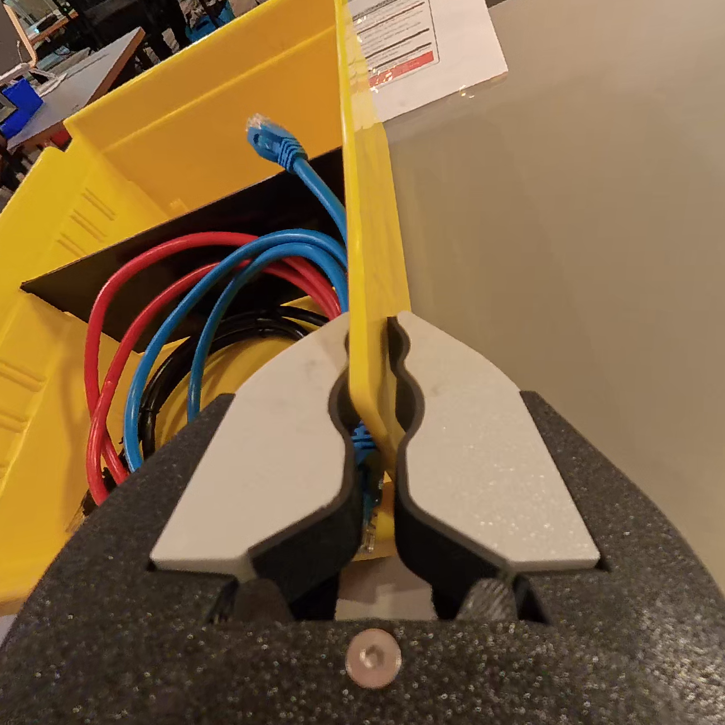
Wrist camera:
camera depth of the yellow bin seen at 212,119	30.5 cm
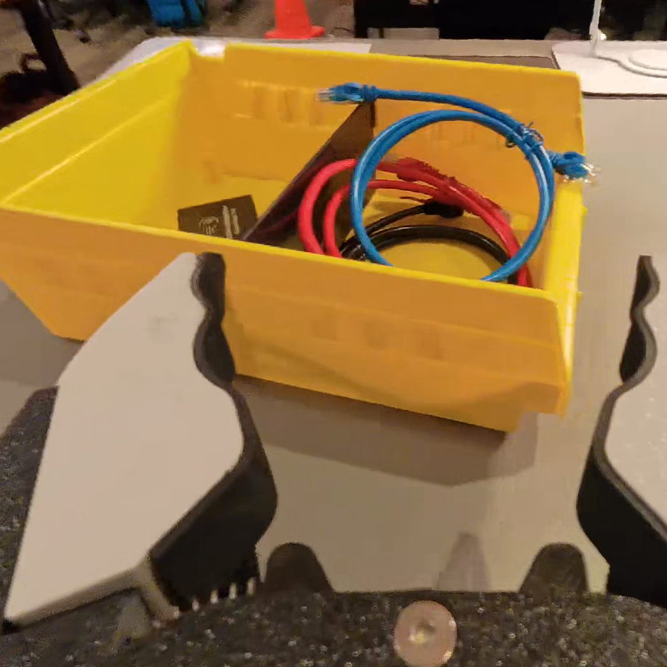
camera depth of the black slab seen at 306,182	28.3 cm
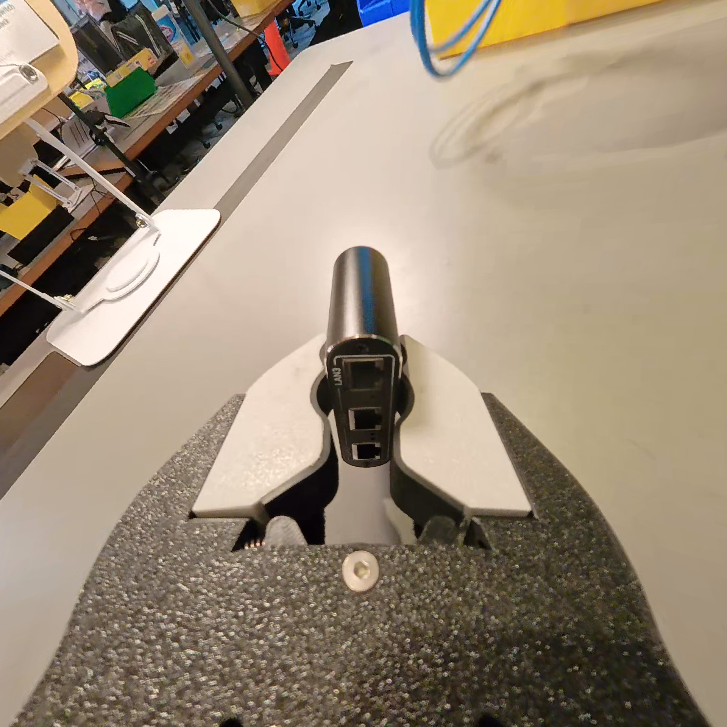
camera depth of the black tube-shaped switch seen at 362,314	8.5 cm
